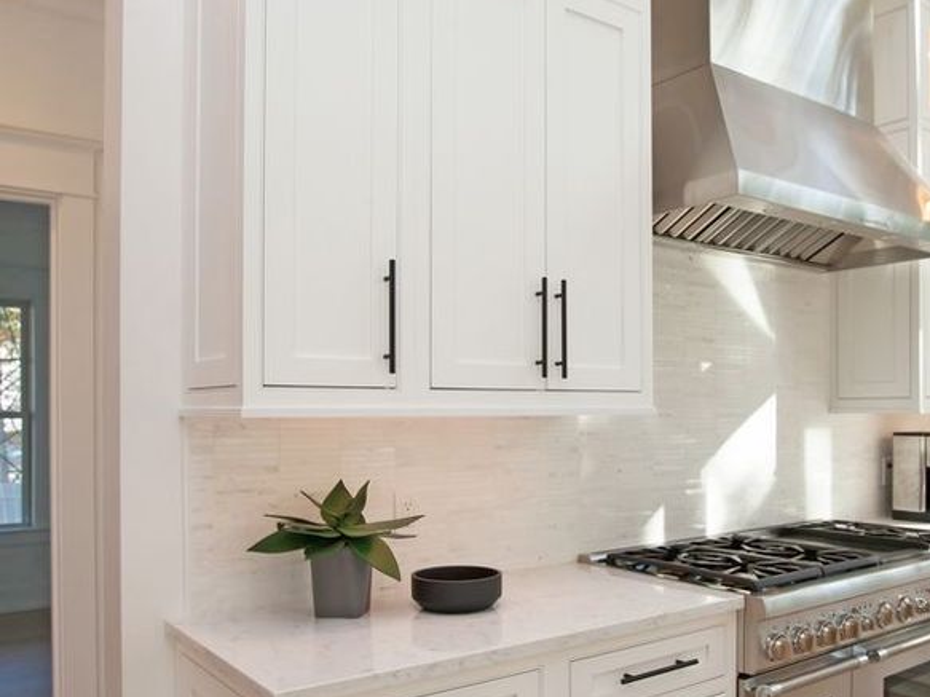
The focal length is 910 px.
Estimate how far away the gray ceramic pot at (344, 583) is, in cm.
208.2
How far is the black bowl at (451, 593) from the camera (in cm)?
212.9
